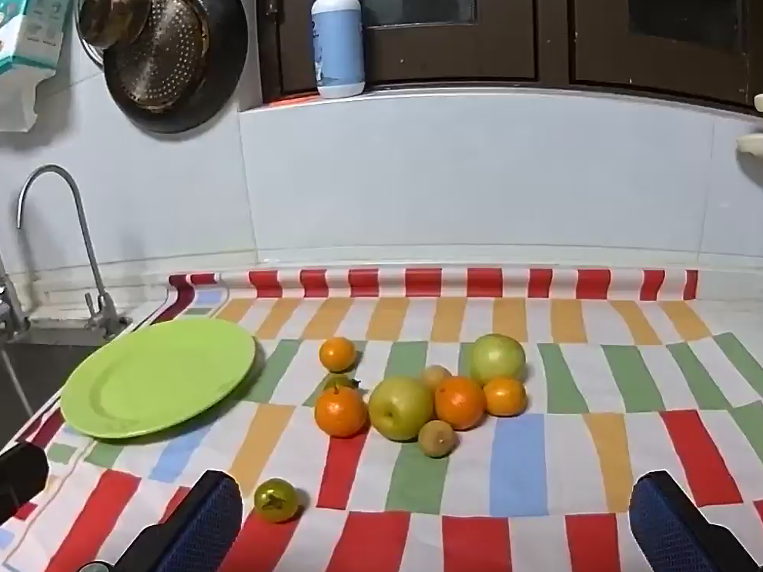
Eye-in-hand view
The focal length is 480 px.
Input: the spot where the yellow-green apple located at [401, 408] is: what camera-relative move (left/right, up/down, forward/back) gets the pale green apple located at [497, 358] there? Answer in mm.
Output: left by 77, then down by 34, then back by 53
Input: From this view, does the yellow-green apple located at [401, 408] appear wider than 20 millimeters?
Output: Yes
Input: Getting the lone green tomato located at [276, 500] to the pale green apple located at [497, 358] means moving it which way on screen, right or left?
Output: right
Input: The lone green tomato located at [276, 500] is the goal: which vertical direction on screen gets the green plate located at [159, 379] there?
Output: down
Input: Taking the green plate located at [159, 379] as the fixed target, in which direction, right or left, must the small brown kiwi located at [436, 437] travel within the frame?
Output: left
